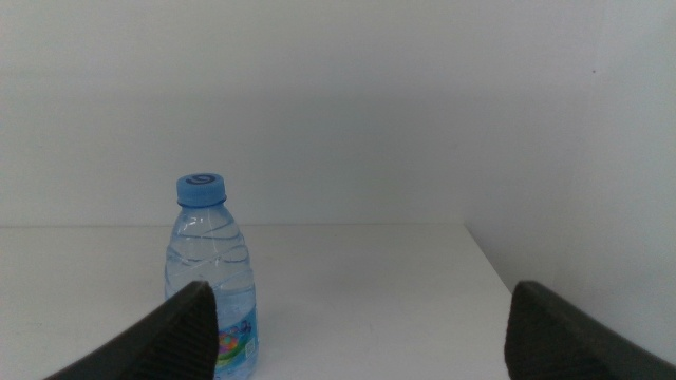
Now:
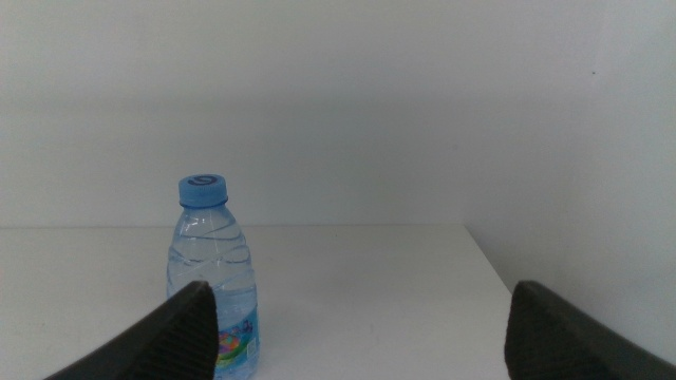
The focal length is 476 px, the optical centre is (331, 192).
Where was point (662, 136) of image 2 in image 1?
[663, 135]
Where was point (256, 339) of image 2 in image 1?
[254, 339]
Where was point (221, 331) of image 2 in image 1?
[220, 332]
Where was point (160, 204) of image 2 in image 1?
[158, 203]
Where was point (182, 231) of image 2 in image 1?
[180, 231]
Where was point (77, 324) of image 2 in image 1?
[74, 324]
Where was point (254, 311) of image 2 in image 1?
[252, 311]
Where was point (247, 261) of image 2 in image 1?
[246, 260]
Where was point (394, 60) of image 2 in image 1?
[393, 58]
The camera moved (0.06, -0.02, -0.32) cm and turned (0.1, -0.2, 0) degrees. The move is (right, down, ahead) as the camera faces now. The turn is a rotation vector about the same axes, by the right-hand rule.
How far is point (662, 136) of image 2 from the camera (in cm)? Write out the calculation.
Match in image 1: (663, 135)
Lens distortion: small
Without the rotation = (663, 135) rotated by (-0.1, 0.2, 0) degrees = (665, 136)
Shift in x = 665 - 662 = 3 px, too small to triangulate
Estimated depth ≈ 46.8 cm
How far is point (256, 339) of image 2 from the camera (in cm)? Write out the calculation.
Match in image 1: (254, 339)
Lens distortion: small
Without the rotation = (254, 339) rotated by (-0.1, 0.2, 0) degrees = (256, 340)
Shift in y = 340 - 339 = 1 px, too small to triangulate
Estimated depth ≈ 37.0 cm
